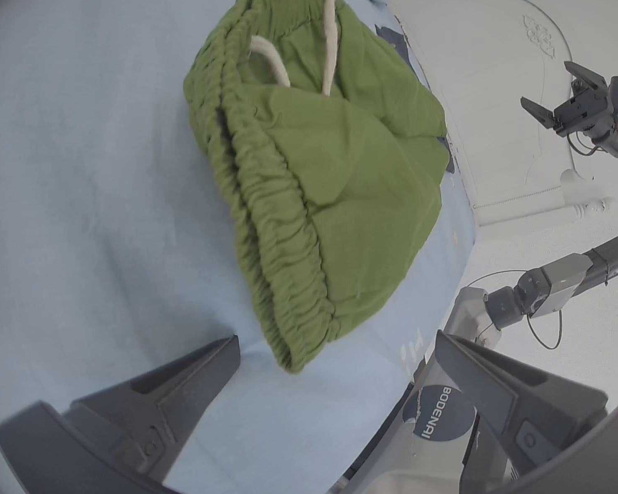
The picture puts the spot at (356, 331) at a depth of 14 cm.
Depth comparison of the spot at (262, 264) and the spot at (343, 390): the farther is the spot at (343, 390).
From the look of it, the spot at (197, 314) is 8 cm from the camera.
